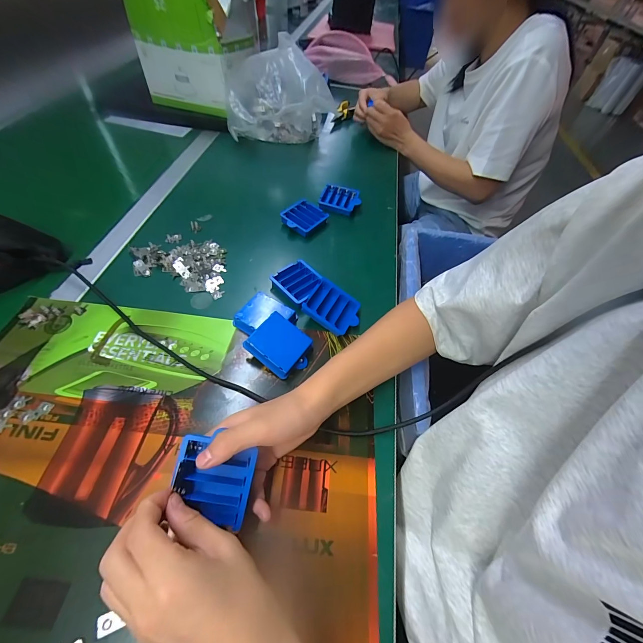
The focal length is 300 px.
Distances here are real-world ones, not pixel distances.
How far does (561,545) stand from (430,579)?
213mm

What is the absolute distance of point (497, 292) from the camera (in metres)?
0.283

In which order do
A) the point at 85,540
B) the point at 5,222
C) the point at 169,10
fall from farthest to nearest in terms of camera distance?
the point at 169,10 > the point at 5,222 > the point at 85,540

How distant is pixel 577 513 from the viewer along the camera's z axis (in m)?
0.197

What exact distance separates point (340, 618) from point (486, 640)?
143mm

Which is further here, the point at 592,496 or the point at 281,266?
the point at 281,266

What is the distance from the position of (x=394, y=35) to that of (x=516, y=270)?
195.2 centimetres

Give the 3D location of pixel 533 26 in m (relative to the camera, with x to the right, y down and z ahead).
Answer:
(0.422, -0.588, 0.593)

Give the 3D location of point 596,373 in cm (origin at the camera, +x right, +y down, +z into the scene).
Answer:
(19.7, 3.7, 21.3)

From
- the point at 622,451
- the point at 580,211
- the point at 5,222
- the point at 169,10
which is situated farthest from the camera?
the point at 169,10

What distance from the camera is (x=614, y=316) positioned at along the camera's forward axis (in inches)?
8.04

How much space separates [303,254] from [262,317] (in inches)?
6.03

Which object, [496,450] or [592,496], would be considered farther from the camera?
[496,450]

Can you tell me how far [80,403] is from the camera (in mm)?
338

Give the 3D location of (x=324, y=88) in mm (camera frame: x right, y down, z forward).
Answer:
(7, -505, 644)

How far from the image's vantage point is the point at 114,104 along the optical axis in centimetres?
73.0

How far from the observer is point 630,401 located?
181 mm

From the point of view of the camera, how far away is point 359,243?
1.813ft

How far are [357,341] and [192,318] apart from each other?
9.16 inches

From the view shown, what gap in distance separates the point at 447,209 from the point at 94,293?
2.834 feet

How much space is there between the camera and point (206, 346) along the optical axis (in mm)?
393

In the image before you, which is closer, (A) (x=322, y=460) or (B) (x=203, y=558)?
(B) (x=203, y=558)

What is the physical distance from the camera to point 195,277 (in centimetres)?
45.6
